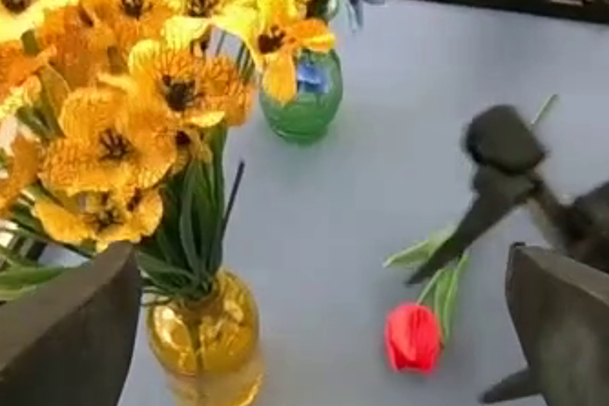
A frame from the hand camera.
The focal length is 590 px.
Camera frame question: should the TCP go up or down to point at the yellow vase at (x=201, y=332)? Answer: down
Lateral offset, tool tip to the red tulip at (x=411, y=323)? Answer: right by 79 mm
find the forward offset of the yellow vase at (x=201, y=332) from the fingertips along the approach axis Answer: about 167 mm
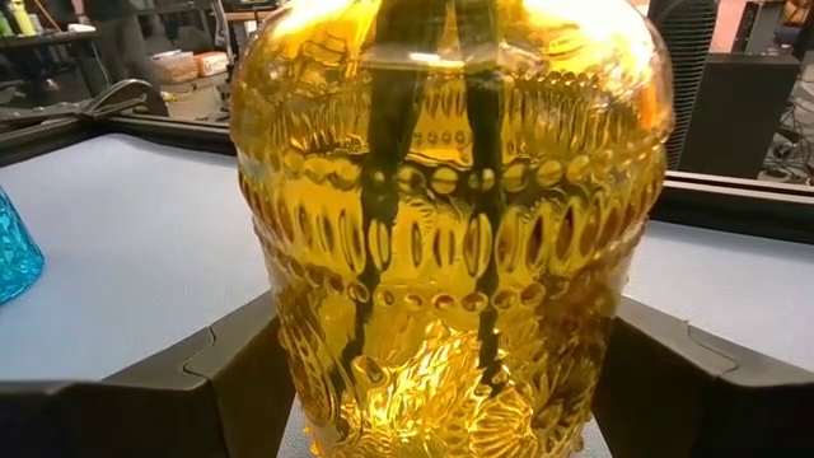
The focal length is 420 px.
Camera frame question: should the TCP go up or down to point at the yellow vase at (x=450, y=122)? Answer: up
